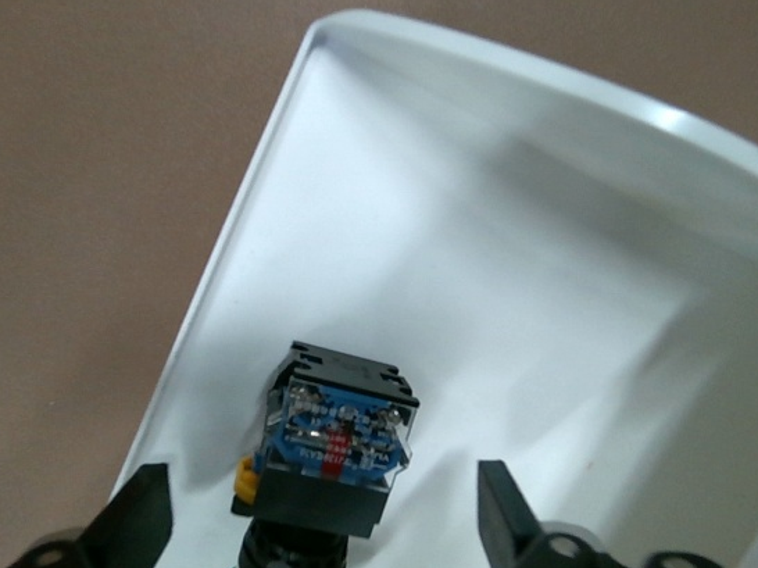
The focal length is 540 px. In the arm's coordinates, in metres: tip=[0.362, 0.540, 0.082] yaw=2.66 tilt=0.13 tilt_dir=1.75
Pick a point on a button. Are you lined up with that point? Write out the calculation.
Button: pixel (329, 443)
Where the gripper would land: (323, 472)
Error right in the image: about 0.001 m
Error up in the image: about 0.026 m
Image right, in the arm's axes = (cos(yaw), sin(yaw)) = (cos(2.66), sin(2.66)) = (-0.886, 0.463)
Image up, in the arm's axes = (-sin(yaw), cos(yaw)) = (-0.463, -0.886)
Move = error right * image right + error up * image up = 0.001 * (-0.886, 0.463) + 0.026 * (-0.463, -0.886) = (-0.013, -0.023) m
Target = tip + move = (0.362, 0.540) + (-0.013, -0.023) = (0.349, 0.517) m
Length of the move = sqrt((-0.013)^2 + (-0.023)^2) = 0.026 m
Lined up (within 0.02 m)? 0.026 >= 0.02, so no
